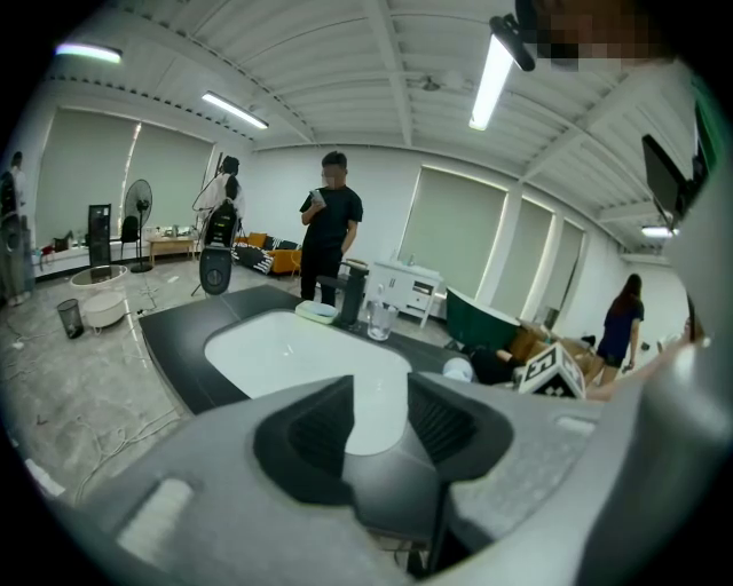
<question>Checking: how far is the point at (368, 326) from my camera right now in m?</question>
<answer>0.51 m</answer>
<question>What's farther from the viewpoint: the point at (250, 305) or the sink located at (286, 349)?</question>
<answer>the point at (250, 305)</answer>
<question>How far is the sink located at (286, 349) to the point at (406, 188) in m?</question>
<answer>2.86 m</answer>
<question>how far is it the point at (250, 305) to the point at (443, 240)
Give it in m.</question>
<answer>2.73 m</answer>
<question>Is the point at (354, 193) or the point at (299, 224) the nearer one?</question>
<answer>the point at (354, 193)</answer>
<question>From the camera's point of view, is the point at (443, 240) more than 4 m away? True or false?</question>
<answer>false</answer>
